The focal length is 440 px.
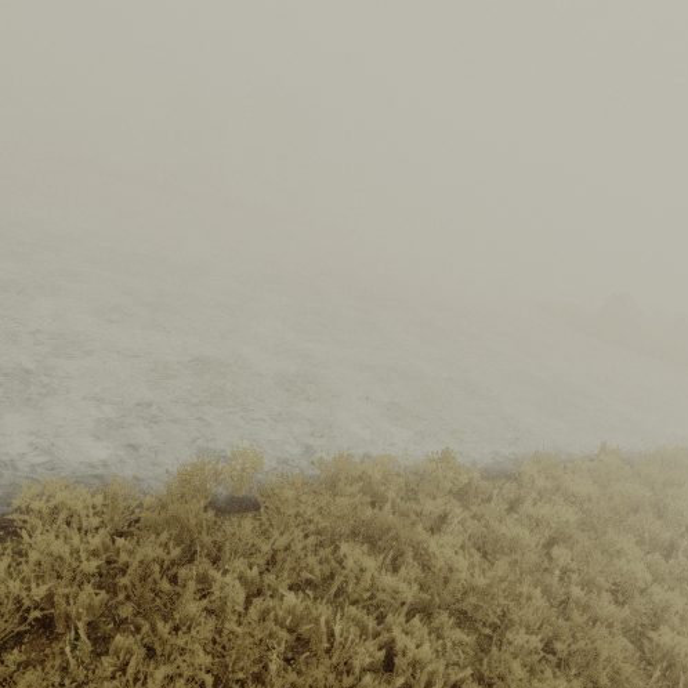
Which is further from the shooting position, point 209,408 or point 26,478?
point 209,408

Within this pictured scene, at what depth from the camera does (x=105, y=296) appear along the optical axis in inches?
454

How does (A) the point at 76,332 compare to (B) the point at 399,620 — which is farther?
(A) the point at 76,332

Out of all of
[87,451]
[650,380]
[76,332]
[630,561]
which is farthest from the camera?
[650,380]

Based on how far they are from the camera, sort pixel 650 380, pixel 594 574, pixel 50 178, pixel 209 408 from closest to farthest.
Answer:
pixel 594 574 → pixel 209 408 → pixel 650 380 → pixel 50 178

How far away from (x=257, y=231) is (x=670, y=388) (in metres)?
30.5

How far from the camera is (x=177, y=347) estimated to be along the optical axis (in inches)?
377

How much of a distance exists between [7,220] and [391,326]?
15.4m

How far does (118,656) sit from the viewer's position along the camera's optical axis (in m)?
3.21

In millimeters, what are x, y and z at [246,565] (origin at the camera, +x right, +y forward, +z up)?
(-888, 3922, -2023)

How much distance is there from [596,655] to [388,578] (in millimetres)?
2192

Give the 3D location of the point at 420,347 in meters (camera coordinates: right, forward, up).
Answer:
(2.56, 14.89, -0.14)

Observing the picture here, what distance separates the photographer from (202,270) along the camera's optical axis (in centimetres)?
1751

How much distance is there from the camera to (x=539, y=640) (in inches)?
167

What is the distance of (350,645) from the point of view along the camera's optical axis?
12.2 ft

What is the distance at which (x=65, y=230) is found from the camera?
1808 centimetres

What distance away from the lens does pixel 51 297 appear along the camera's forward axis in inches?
409

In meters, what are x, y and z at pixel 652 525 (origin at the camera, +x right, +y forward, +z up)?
(4.53, 6.52, -2.68)

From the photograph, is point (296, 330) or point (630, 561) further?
point (296, 330)

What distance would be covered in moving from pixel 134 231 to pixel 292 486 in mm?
21421
